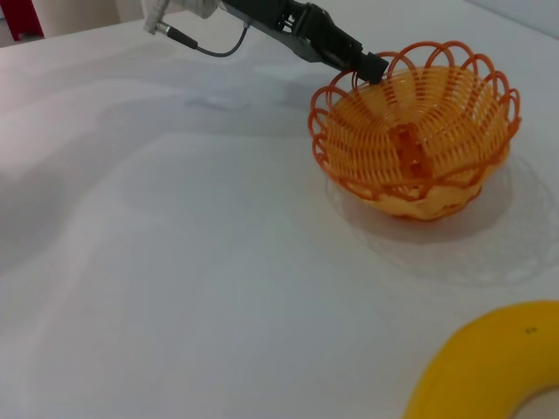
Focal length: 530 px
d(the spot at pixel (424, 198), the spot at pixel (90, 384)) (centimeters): 19.8
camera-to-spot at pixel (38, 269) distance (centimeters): 32.6
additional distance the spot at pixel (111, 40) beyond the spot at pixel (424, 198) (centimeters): 34.9
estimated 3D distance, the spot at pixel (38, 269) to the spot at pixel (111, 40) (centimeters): 40.6
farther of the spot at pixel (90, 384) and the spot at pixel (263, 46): spot at pixel (263, 46)
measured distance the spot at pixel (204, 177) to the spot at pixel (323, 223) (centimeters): 10.5
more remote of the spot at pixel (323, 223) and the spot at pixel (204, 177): spot at pixel (204, 177)
